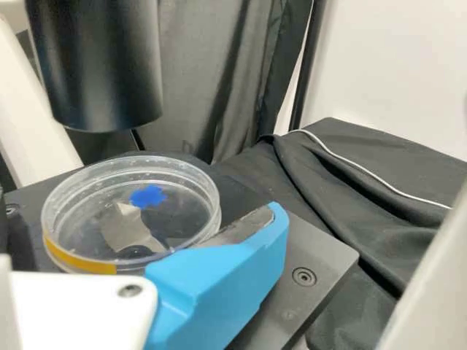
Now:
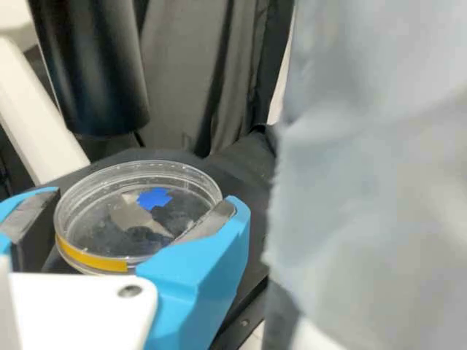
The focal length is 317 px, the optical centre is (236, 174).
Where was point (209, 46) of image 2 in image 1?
[218, 51]
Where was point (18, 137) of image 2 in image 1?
[0, 131]
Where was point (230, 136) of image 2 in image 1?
[234, 147]
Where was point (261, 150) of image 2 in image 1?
[269, 162]
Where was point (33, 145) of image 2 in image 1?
[17, 141]
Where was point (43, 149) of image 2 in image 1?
[28, 146]
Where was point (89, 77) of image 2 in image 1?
[88, 47]
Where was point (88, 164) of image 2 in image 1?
[81, 166]
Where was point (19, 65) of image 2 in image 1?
[9, 46]
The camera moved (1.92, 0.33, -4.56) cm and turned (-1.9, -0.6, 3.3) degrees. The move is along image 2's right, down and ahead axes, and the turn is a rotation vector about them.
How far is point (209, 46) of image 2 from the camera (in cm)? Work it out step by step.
In image 1: (218, 51)
Lens distortion: small
Without the rotation = (218, 51) rotated by (1.9, 0.6, -3.3) degrees = (214, 40)
Shift in y = 40 - 46 = -6 px, too small to triangulate
Depth by eye ≈ 91.5 cm
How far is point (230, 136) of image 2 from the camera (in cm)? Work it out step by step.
In image 1: (234, 147)
Lens distortion: small
Without the rotation = (234, 147) rotated by (1.9, 0.6, -3.3) degrees = (235, 136)
Shift in x = 235 - 230 = 5 px, too small to triangulate
Depth by eye ≈ 115.6 cm
